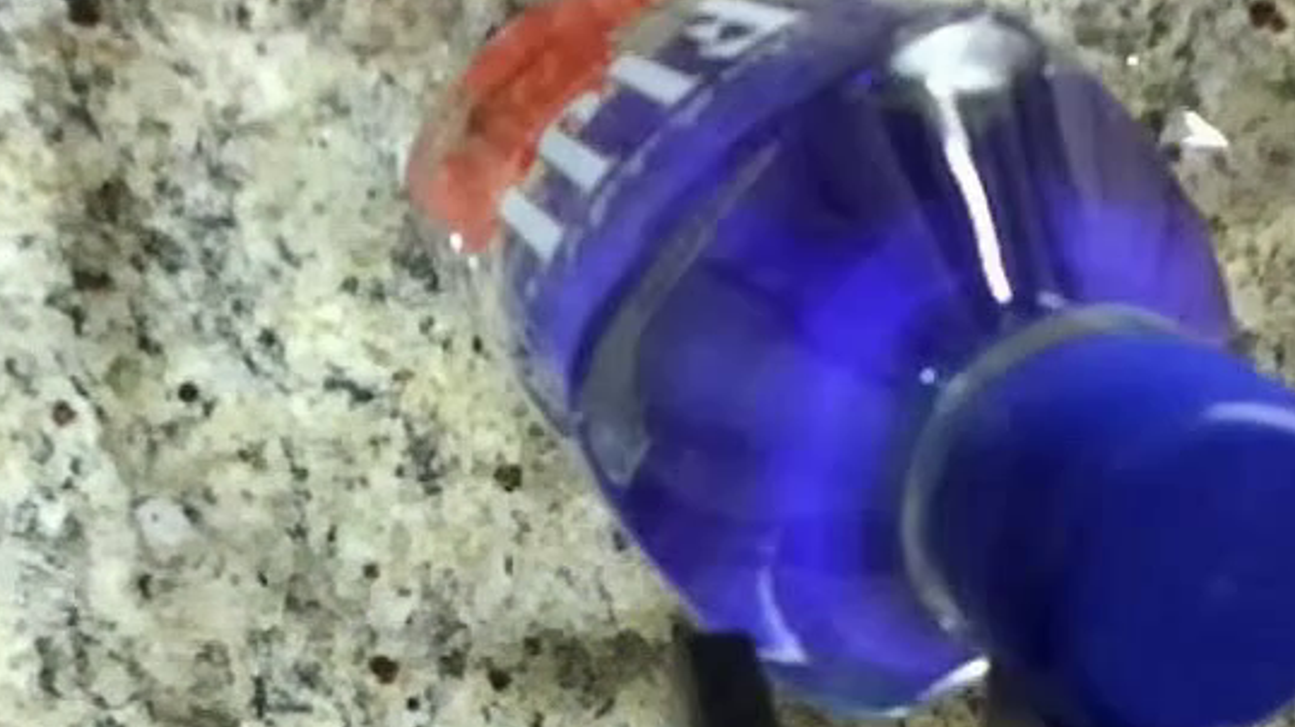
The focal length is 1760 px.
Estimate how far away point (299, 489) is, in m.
0.300
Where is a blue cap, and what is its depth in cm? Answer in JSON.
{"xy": [1146, 516], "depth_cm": 12.4}
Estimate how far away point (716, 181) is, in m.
0.170
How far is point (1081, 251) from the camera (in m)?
0.154
